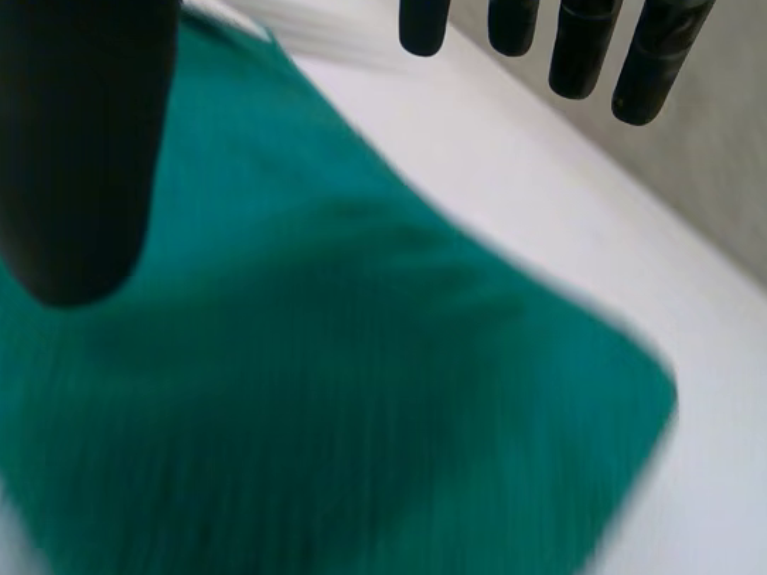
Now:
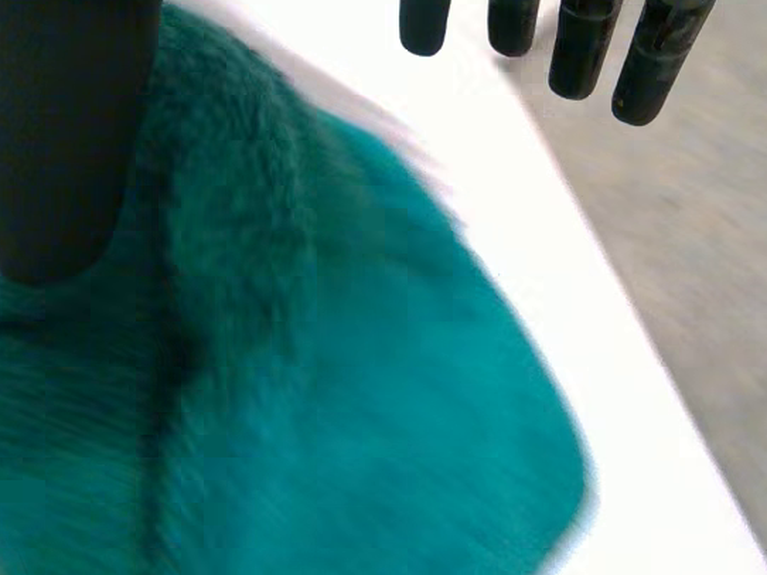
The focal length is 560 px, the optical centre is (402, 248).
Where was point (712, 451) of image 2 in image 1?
[650, 190]
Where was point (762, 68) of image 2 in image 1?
out of view
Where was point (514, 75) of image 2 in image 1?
out of view
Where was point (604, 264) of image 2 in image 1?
[499, 70]
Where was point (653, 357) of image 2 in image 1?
[570, 131]
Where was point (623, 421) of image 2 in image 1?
[539, 174]
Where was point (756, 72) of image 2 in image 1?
out of view
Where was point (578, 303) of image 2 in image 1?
[470, 98]
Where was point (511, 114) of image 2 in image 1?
out of view
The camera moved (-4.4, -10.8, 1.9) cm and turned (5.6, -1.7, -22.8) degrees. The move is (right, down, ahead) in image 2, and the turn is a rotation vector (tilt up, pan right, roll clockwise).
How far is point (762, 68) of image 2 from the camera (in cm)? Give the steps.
In image 1: out of view, so can't triangulate
Depth ≈ 65.8 cm
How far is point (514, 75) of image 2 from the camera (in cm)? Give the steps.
In image 1: out of view, so can't triangulate
Depth ≈ 89.9 cm
